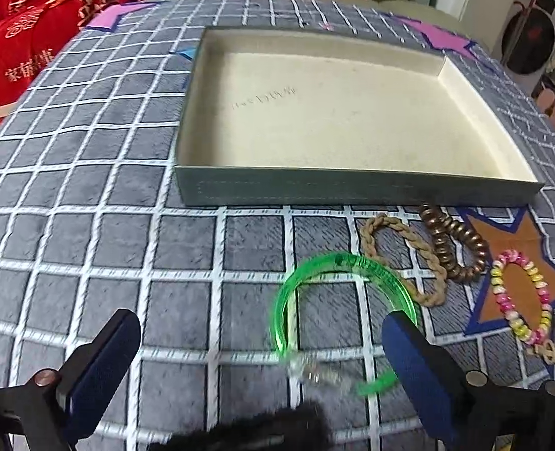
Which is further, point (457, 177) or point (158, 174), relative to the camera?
point (158, 174)

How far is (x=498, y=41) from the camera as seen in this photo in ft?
3.236

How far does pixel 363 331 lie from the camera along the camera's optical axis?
153mm

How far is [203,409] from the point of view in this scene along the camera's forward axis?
12.5 cm

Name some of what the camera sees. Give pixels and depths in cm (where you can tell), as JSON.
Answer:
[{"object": "braided bracelet", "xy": [402, 254]}, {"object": "black hair clip", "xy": [241, 445], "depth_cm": 11.4}, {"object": "red-covered sofa", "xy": [4, 6]}, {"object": "empty cream-lined tray", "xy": [357, 188], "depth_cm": 18.1}, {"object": "grey checked cloth", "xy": [80, 233], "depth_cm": 16.6}, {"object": "green bangle", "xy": [336, 269]}]

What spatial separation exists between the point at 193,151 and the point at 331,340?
0.144 meters

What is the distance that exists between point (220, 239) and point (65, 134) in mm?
175

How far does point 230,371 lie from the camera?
0.136m

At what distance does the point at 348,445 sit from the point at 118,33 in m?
0.497

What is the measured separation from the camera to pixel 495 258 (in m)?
0.187

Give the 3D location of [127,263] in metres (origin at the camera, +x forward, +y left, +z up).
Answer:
(0.160, 0.084, -0.021)

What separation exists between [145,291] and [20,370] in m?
0.094

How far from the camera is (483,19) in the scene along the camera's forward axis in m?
0.899

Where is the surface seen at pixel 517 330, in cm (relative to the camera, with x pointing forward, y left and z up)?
(15.4, -16.3, -7.0)

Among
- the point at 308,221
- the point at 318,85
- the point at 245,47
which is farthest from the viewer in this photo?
the point at 245,47

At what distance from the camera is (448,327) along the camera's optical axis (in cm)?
15.7

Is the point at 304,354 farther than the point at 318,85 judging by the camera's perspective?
No

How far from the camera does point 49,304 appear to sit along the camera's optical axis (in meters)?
0.139
